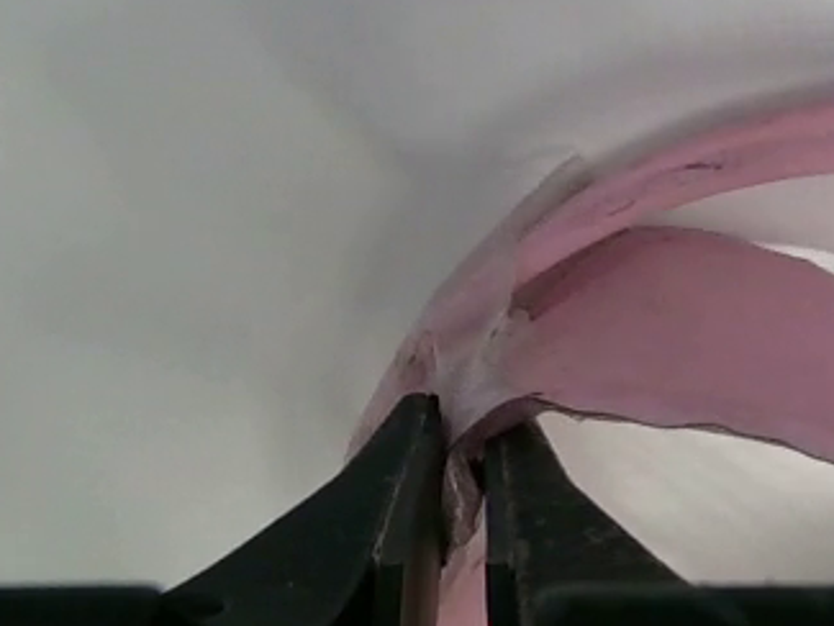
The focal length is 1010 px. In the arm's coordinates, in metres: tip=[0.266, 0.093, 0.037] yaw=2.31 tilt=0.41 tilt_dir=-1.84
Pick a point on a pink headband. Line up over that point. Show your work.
Pink headband: at (581, 311)
Going straight down, the gripper lands at: (482, 376)
Gap right in the image ~ 0.014 m
Gap up in the image ~ 0.008 m
Image right, in the arm's axes = (cos(yaw), sin(yaw)) = (cos(2.31), sin(2.31)) = (-0.674, 0.739)
Image up, in the arm's axes = (-sin(yaw), cos(yaw)) = (-0.739, -0.674)
Move = gap right * image right + gap up * image up = 0.014 * (-0.674, 0.739) + 0.008 * (-0.739, -0.674) = (-0.015, 0.005) m
Goal = tip + move = (0.266, 0.093) + (-0.015, 0.005) = (0.251, 0.098) m
Length of the move = sqrt((-0.015)**2 + 0.005**2) = 0.016 m
Lined up before the move (within 0.02 m)? 0.016 < 0.02, so yes
